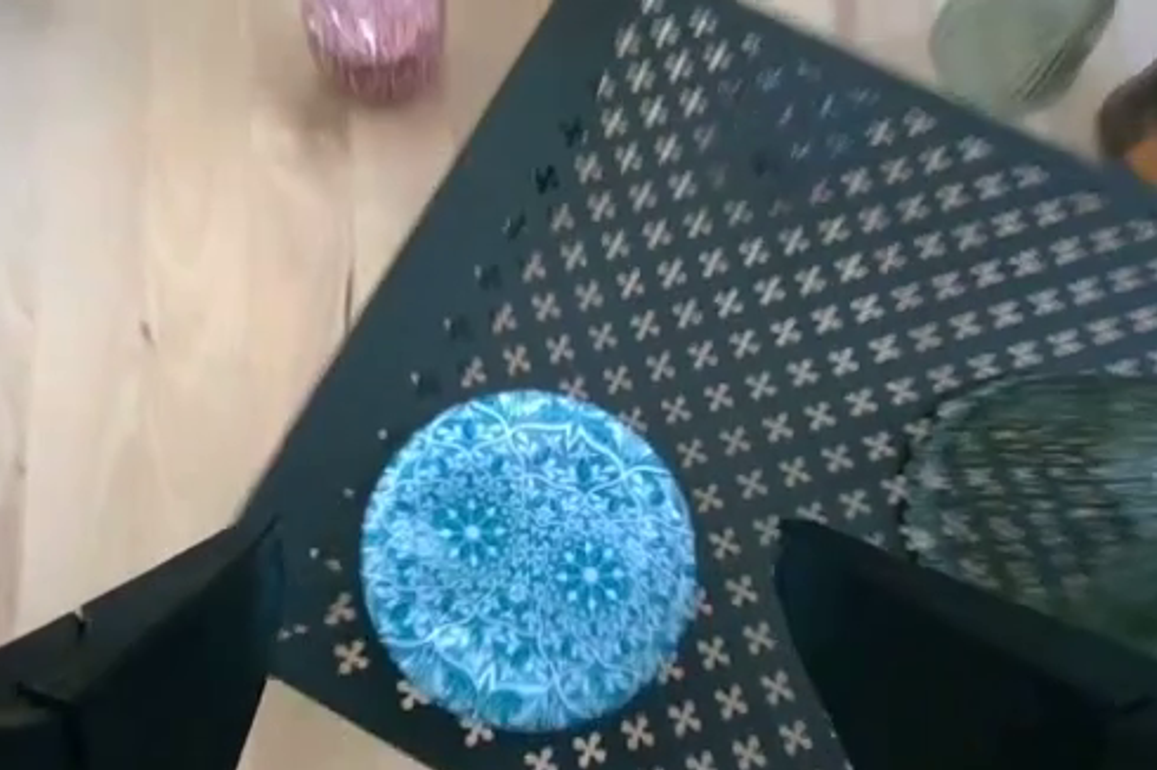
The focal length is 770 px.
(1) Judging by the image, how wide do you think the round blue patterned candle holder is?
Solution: 6.1cm
